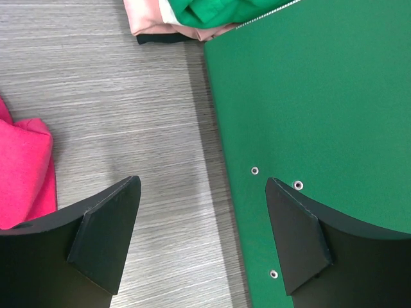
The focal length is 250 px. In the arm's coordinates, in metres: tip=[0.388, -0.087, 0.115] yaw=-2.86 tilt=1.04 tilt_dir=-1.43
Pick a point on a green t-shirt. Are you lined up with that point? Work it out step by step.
Green t-shirt: pixel (212, 10)
Spot straight below the gripper: (179, 186)
Offset right in the image ≈ 0.007 m
Offset up in the image ≈ 0.121 m
Image right, in the arm's axes = (cos(yaw), sin(yaw)) = (cos(-2.86), sin(-2.86)) = (-0.961, -0.278)
Image up, in the arm's axes = (-sin(yaw), cos(yaw)) = (0.278, -0.961)
Move = offset right × image right + offset up × image up = 0.007 × (-0.961, -0.278) + 0.121 × (0.278, -0.961) = (0.027, -0.118) m
New position = tip + move = (0.388, -0.087) + (0.027, -0.118) = (0.415, -0.205) m
Distance to move = √(0.027² + (-0.118)²) = 0.121 m
Lined up (within 0.02 m)? 0.121 ≥ 0.02, so no
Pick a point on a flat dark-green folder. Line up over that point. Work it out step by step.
Flat dark-green folder: pixel (314, 96)
Spot straight below the gripper: (179, 186)
Offset right in the image ≈ 0.078 m
Offset up in the image ≈ 0.061 m
Image right, in the arm's axes = (cos(yaw), sin(yaw)) = (cos(-2.86), sin(-2.86)) = (-0.961, -0.278)
Image up, in the arm's axes = (-sin(yaw), cos(yaw)) = (0.278, -0.961)
Move = offset right × image right + offset up × image up = 0.078 × (-0.961, -0.278) + 0.061 × (0.278, -0.961) = (-0.058, -0.080) m
New position = tip + move = (0.388, -0.087) + (-0.058, -0.080) = (0.330, -0.167) m
Distance to move = √((-0.058)² + (-0.080)²) = 0.099 m
Lined up before the move (within 0.02 m)? 0.099 ≥ 0.02, so no
